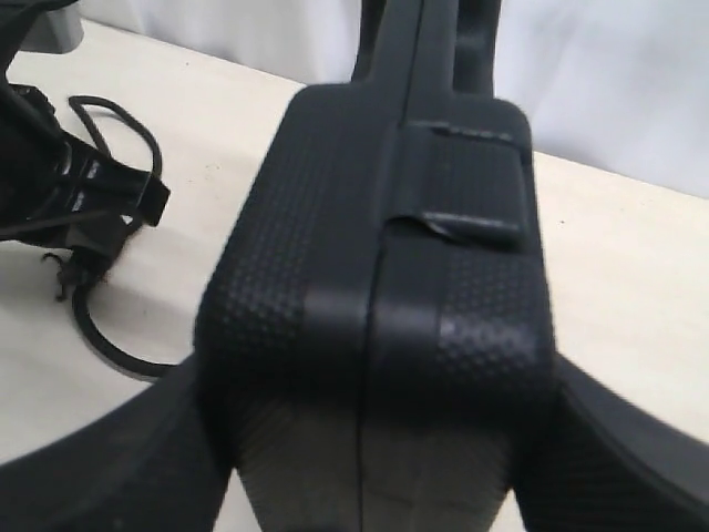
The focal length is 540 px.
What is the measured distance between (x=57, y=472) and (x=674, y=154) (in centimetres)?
55.9

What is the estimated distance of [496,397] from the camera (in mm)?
74

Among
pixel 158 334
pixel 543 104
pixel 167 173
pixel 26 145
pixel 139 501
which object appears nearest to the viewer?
pixel 139 501

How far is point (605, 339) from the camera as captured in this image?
1.237 ft

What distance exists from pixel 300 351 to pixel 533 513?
2.28 inches

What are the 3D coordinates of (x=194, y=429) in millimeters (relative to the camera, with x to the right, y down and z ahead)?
(-25, 30, 88)

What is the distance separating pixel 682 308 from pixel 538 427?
0.40 m

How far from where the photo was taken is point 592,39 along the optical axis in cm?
45.3

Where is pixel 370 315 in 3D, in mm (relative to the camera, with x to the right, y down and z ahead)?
(2, 10, 74)

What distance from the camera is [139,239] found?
1.227 feet

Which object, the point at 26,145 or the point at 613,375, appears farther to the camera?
the point at 613,375

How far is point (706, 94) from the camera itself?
17.97 inches

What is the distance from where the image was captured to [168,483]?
7.7 centimetres

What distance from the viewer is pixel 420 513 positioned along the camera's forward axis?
0.10 metres

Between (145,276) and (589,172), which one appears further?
(589,172)

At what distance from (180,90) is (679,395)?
458 mm

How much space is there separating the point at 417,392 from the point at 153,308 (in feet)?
0.98

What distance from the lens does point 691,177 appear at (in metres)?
0.51

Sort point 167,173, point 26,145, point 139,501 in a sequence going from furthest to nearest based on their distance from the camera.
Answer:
point 167,173
point 26,145
point 139,501

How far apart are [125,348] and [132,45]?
1.115 feet

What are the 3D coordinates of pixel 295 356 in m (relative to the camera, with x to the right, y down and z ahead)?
(-0.008, 0.015, 0.074)

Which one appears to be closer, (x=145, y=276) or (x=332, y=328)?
(x=332, y=328)

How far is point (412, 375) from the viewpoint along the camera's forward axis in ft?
0.24
